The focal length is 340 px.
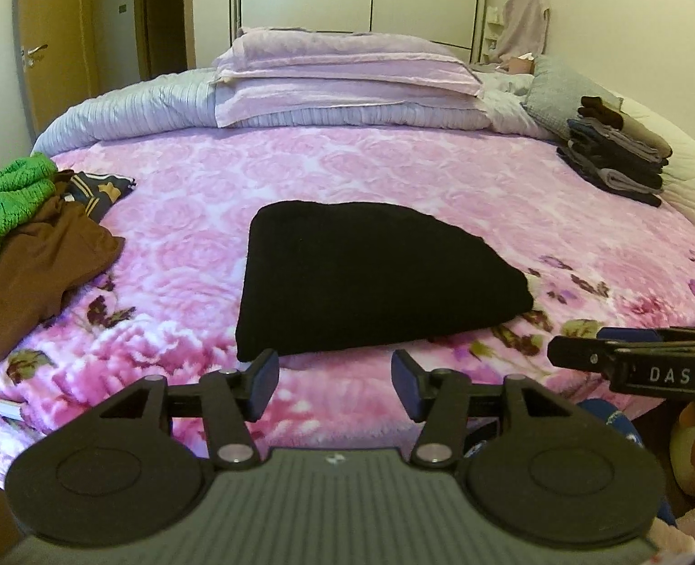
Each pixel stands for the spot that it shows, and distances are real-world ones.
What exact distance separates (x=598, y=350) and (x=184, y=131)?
1.000 m

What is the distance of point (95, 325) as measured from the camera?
0.932 ft

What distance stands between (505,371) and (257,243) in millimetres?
273

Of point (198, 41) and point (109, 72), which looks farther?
point (109, 72)

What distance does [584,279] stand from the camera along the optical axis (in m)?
0.395

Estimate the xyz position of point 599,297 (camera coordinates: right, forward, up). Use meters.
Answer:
(0.342, 0.368, -0.020)

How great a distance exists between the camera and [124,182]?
20.52 inches

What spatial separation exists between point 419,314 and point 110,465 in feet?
0.861

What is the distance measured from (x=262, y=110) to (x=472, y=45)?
7.028ft

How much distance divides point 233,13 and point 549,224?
91.31 inches

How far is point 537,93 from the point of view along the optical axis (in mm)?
934

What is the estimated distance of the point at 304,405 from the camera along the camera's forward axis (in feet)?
0.821

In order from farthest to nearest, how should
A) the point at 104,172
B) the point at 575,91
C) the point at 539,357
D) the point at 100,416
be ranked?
the point at 575,91 > the point at 104,172 > the point at 539,357 > the point at 100,416

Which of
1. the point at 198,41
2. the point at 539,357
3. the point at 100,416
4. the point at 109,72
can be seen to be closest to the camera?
the point at 100,416

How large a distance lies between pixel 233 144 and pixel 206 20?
6.035 ft

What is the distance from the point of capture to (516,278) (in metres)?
0.326

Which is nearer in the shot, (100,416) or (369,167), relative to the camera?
(100,416)

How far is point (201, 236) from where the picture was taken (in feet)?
1.416

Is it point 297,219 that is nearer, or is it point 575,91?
point 297,219

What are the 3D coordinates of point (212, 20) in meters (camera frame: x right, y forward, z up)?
(-0.891, 1.646, 1.765)

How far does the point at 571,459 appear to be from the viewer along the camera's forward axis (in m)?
0.051

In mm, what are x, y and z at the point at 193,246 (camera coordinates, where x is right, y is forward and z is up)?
(-202, 412, 48)

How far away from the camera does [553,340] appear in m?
0.242
